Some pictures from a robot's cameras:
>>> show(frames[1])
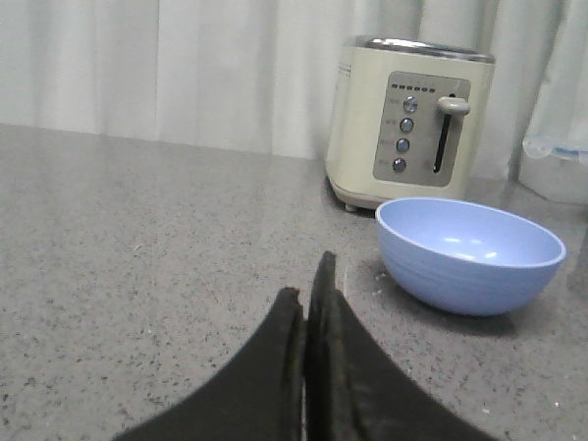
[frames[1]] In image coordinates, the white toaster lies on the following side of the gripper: right.
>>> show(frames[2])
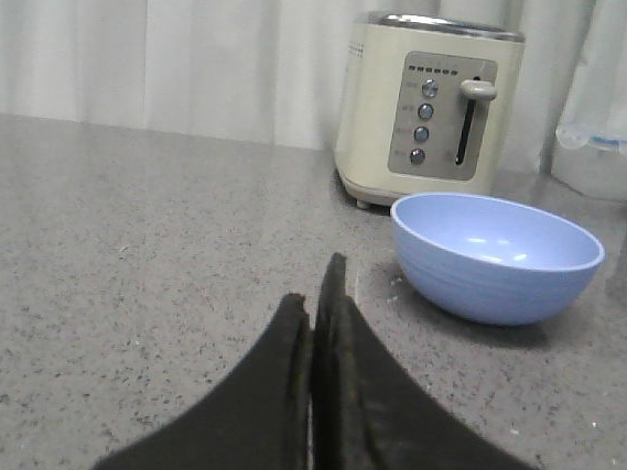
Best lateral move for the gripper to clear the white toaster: left.
